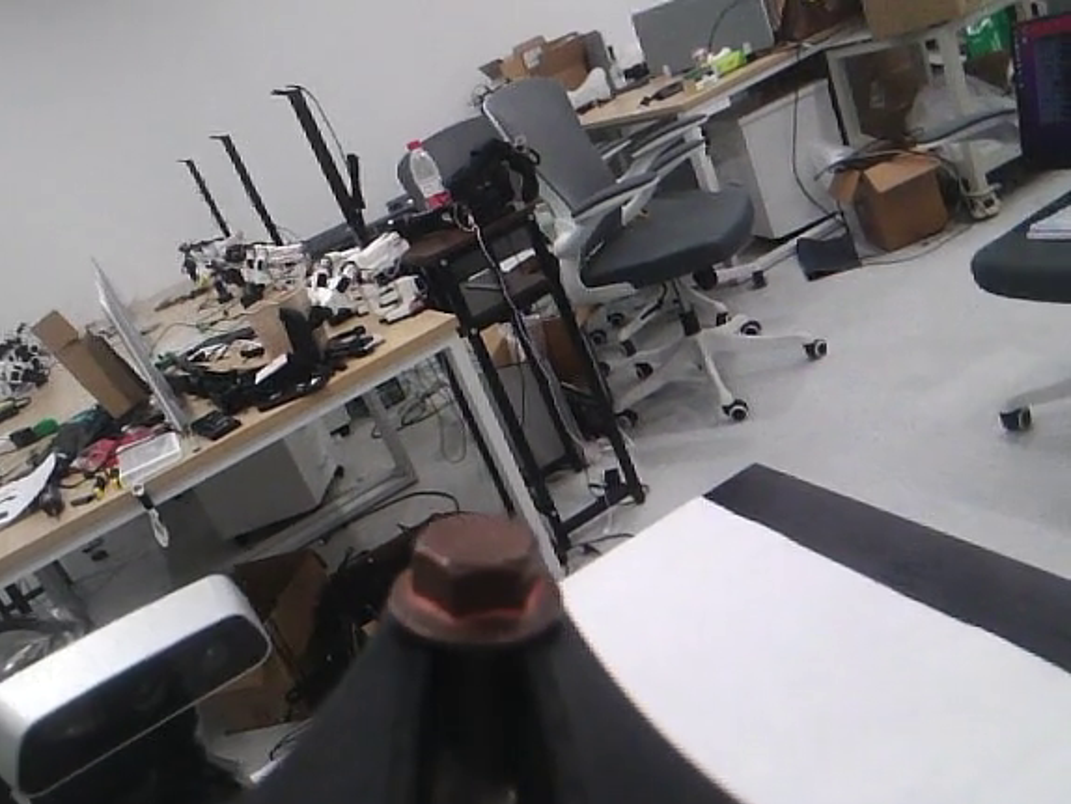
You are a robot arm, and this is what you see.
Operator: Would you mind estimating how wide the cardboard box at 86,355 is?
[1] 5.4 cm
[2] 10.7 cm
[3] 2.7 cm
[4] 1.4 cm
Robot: 2
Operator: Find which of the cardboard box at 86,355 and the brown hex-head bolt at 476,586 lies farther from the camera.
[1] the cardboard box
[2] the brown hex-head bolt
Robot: 1
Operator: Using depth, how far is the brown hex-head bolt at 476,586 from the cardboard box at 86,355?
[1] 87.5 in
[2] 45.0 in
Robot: 1
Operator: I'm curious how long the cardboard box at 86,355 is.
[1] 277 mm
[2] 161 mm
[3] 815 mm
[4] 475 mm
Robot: 1
